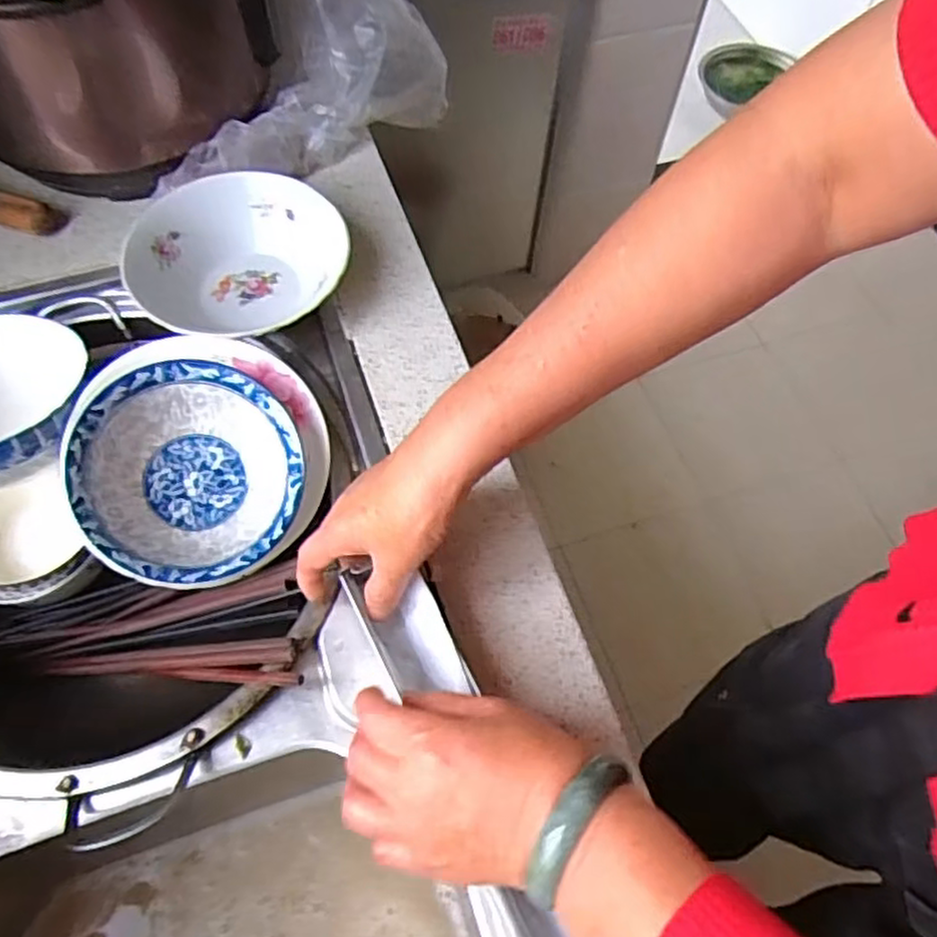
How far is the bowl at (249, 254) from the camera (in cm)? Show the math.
Edges: (121, 253), (351, 253)
Real size ≈ 18.2 cm
Apparent size = 351 - 121 = 230 px
Focal length ≈ 710 px
Distance from the camera = focal length × real size / apparent size = 710 × 18.2 / 230 = 56.2 cm
